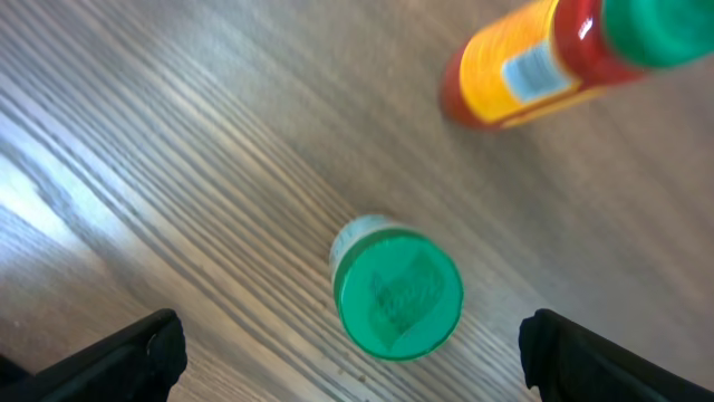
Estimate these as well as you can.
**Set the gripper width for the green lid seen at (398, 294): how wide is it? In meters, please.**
Approximately 0.06 m.

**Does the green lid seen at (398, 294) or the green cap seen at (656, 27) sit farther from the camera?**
The green lid.

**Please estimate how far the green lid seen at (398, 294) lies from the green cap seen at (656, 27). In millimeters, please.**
Approximately 143 mm.

